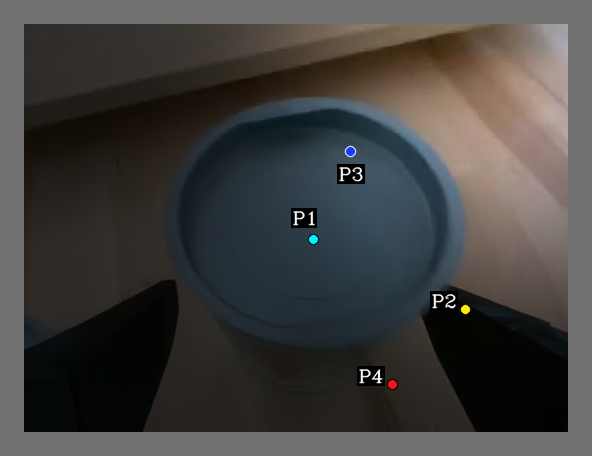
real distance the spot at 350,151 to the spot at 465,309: 0.047 meters
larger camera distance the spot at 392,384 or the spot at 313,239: The spot at 392,384
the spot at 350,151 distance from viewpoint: 0.094 meters
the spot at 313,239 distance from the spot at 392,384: 0.085 meters
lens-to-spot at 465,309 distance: 0.089 meters
